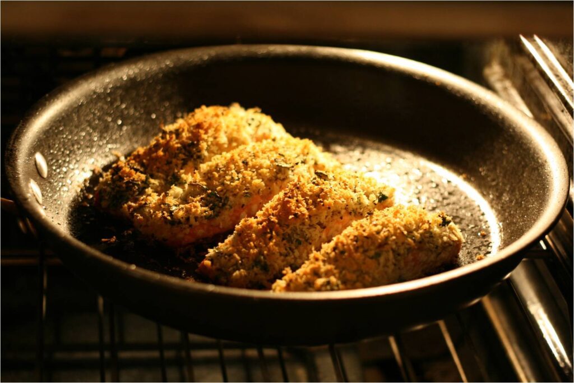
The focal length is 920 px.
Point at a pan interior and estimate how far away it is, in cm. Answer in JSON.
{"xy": [313, 106], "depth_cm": 56.9}
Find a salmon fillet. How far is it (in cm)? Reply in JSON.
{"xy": [225, 190], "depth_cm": 45.9}
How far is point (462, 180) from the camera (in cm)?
51.3
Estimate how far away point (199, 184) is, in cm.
46.3
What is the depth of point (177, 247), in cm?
45.3
